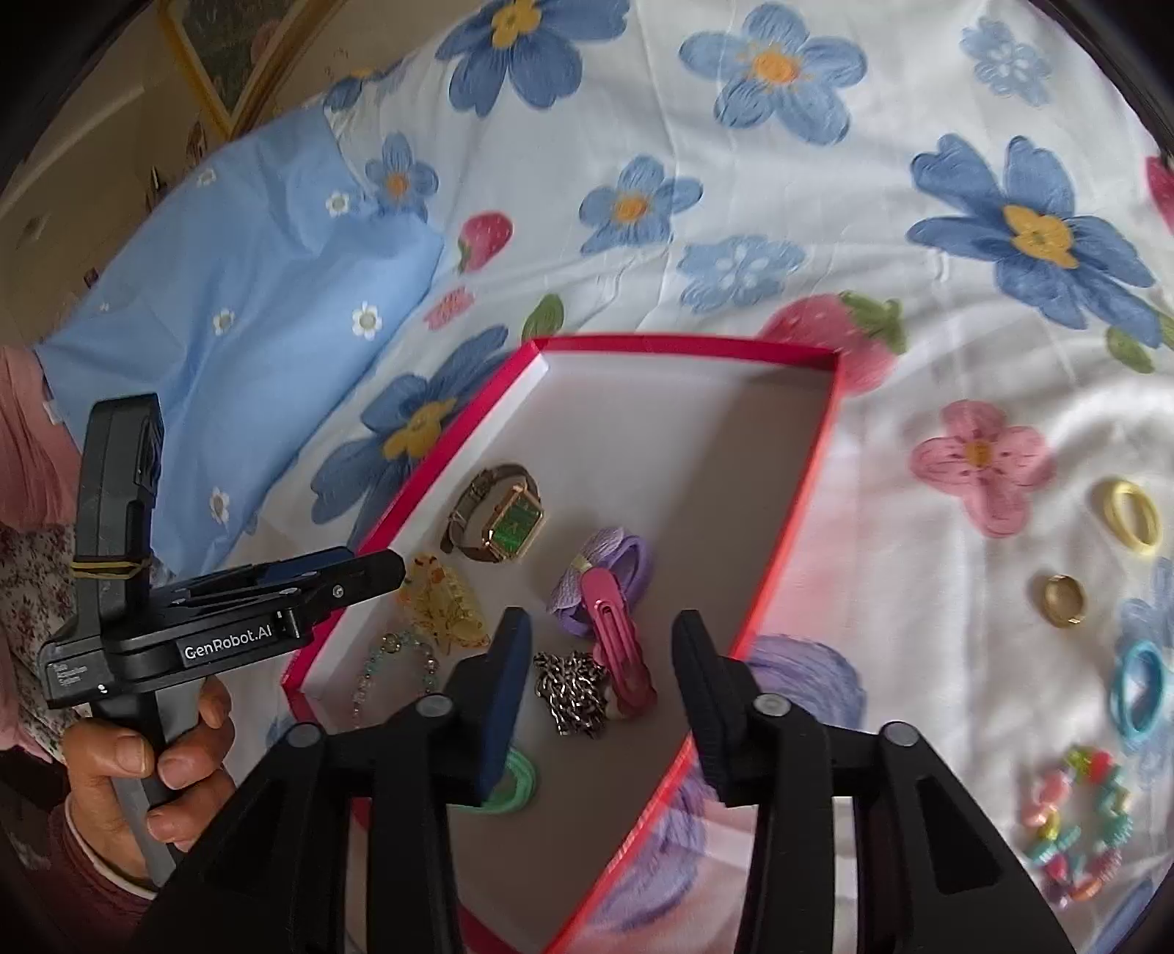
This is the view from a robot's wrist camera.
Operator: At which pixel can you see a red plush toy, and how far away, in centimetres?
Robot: can't see any red plush toy
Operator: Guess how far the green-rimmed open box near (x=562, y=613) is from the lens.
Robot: green-rimmed open box not visible
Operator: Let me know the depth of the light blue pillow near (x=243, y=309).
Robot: 52.5 centimetres
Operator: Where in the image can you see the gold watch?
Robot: (x=503, y=525)
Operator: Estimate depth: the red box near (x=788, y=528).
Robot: 14.5 centimetres
